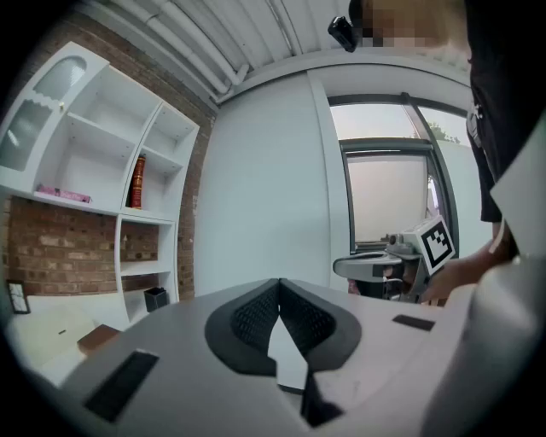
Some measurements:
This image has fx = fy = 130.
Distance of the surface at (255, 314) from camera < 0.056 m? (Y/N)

N

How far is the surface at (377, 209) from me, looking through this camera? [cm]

66.8 cm

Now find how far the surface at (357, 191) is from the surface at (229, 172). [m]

0.911 m

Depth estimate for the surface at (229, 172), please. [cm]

94.0 cm

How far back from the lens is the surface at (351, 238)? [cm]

63.7 cm

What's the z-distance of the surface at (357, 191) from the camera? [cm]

72.5 cm

